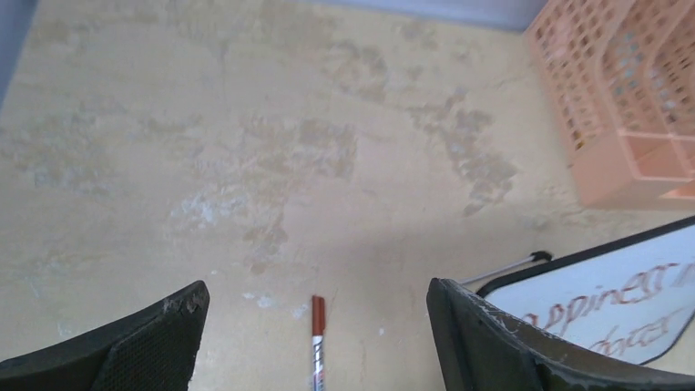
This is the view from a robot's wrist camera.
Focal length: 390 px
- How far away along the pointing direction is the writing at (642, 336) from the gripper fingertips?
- Approximately 9.3cm
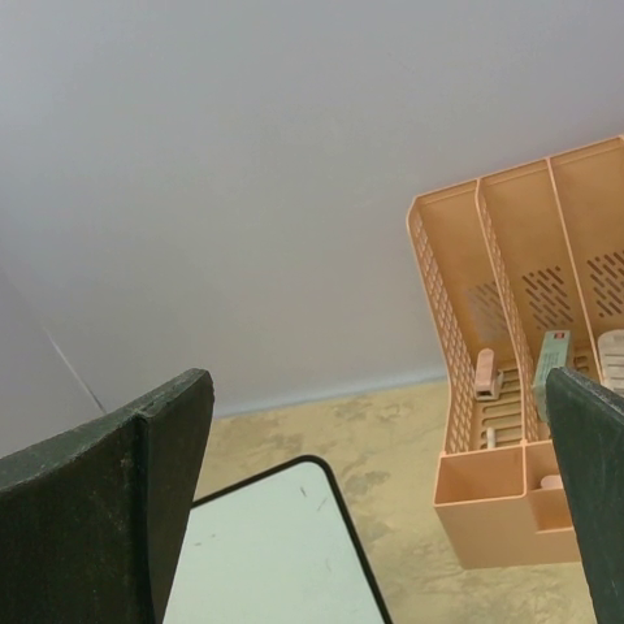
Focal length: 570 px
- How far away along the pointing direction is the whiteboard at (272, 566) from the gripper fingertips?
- Approximately 4.0cm
